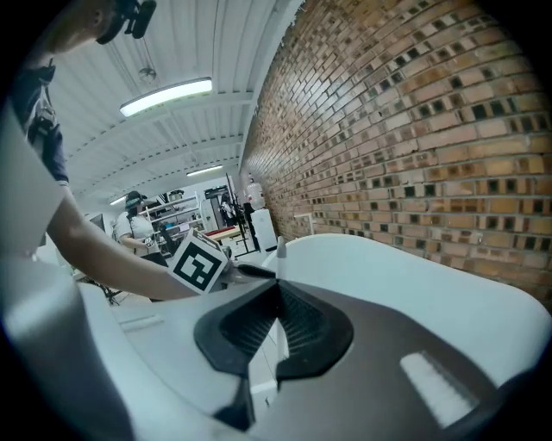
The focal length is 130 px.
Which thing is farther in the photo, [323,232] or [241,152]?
[241,152]

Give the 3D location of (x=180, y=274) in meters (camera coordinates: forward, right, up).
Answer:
(0.136, -0.127, -0.075)

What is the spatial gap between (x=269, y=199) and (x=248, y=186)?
0.427 meters

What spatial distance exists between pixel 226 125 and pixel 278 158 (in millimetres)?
2058

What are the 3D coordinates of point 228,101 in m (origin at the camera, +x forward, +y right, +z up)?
(1.653, -0.842, 1.902)

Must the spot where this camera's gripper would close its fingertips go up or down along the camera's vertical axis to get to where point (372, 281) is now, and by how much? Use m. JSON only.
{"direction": "down", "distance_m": 0.293}

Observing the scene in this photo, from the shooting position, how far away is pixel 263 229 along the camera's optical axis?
2.118 meters

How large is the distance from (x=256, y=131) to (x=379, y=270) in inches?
92.25

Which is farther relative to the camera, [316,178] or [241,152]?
[241,152]

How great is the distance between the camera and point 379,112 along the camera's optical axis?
40.7 centimetres

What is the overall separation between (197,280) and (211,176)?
194.09 inches

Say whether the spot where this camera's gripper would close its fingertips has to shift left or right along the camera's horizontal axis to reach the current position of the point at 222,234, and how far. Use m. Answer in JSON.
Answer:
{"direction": "left", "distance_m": 0.606}

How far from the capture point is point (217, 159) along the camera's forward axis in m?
4.077

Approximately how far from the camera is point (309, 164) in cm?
102.1

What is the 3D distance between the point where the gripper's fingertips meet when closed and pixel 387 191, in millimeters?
689

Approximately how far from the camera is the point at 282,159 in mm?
1413

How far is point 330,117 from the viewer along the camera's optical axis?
26.12 inches

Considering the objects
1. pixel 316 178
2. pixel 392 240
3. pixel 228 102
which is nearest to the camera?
pixel 392 240

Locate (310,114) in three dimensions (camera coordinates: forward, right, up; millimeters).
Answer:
(800, 231, 742)

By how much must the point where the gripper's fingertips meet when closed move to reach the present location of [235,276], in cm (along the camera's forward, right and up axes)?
(7.9, -6.1, -3.9)

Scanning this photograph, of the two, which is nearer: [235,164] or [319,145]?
[319,145]

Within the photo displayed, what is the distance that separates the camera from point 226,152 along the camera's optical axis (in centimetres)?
375.2

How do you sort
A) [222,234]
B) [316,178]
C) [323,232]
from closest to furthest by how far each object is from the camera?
[316,178] → [323,232] → [222,234]

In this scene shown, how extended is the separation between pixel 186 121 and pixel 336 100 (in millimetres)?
2734

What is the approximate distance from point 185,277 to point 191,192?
5070 millimetres

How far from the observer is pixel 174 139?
2.247m

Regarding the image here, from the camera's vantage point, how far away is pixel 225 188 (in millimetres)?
4466
